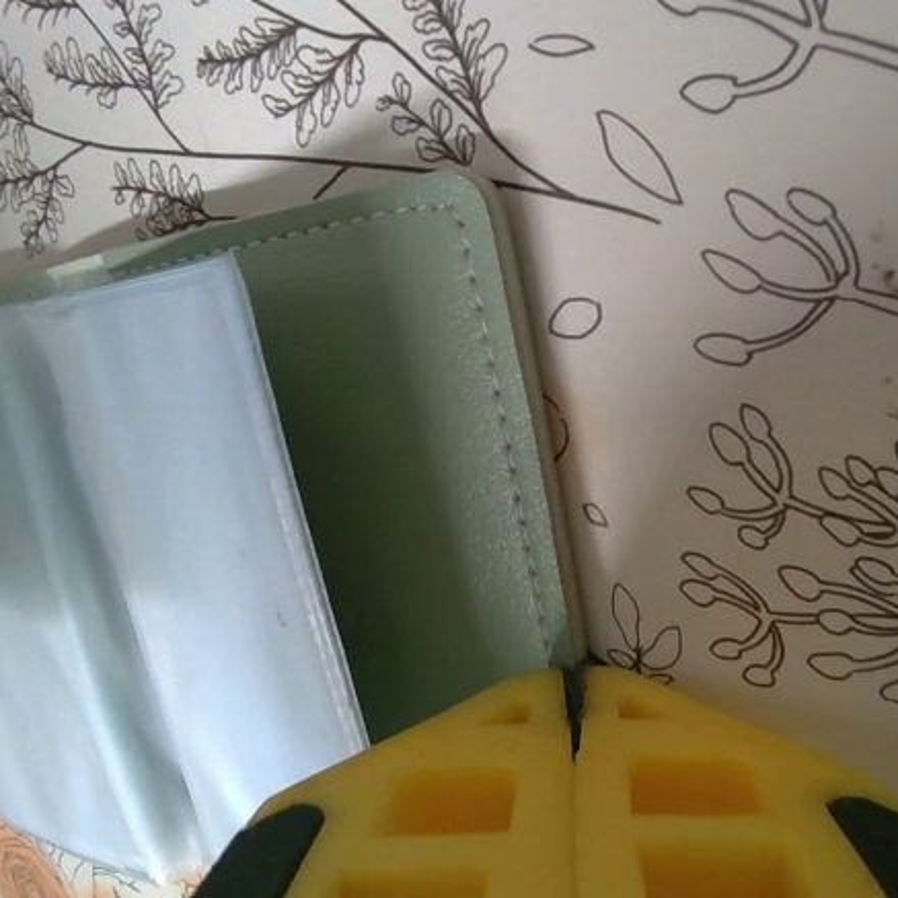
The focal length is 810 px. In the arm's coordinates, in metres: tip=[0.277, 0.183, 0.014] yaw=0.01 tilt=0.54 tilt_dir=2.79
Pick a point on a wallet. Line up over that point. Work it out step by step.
Wallet: at (231, 512)
Spot straight below the gripper: (584, 696)
Offset right in the picture ≈ -0.038 m
Offset up in the picture ≈ 0.022 m
Picture right, in the arm's axes = (cos(yaw), sin(yaw)) = (cos(0.01), sin(0.01)) = (1.000, 0.010)
Picture up, in the arm's axes = (-sin(yaw), cos(yaw)) = (-0.010, 1.000)
Move = offset right × picture right + offset up × picture up = -0.038 × (1.000, 0.010) + 0.022 × (-0.010, 1.000) = (-0.038, 0.022) m
Goal = tip + move = (0.277, 0.183) + (-0.038, 0.022) = (0.239, 0.205) m
Distance to move = √((-0.038)² + 0.022²) = 0.044 m
Lined up already (within 0.02 m)? 0.044 ≥ 0.02, so no
